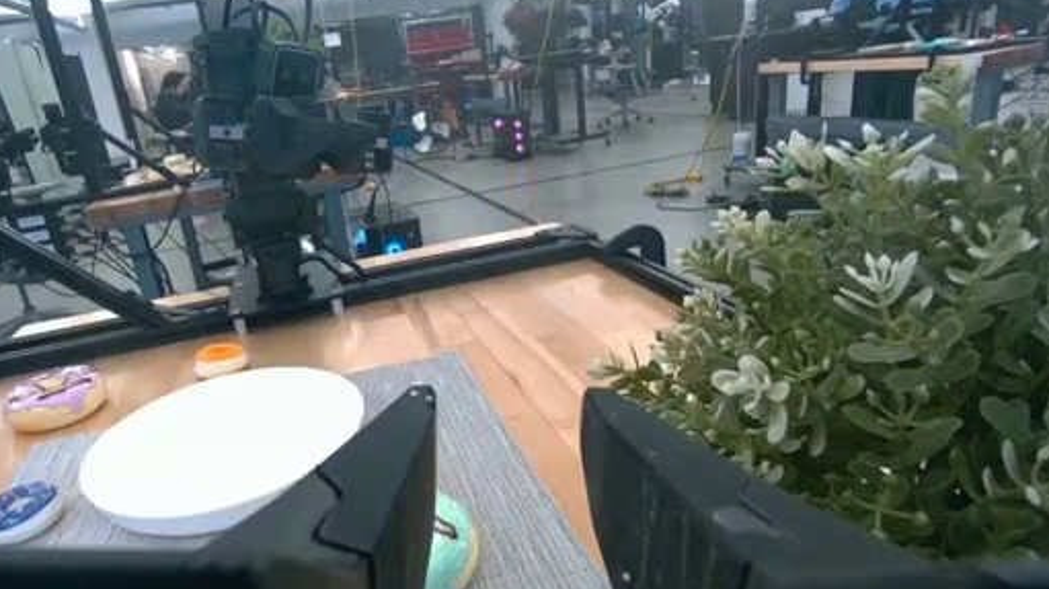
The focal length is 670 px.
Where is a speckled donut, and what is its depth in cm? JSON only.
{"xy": [58, 395], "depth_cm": 57.1}
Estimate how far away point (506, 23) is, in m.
4.208
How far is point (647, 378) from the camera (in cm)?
22.6
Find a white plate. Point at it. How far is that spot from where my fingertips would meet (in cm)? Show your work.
Where the fingertips would meet: pixel (502, 439), depth ≈ 10.9 cm
White plate: pixel (218, 446), depth ≈ 49.6 cm
Ahead = object depth - fingertip depth = 49.6 - 10.9 = 38.7 cm
Right of the fingertips ≈ -17.3 cm
Down from the fingertips ≈ 7.1 cm
Distance = √(ahead² + right² + down²) = √(38.7² + (-17.3)² + 7.1²) = 43.0 cm
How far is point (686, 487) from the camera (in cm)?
7.2
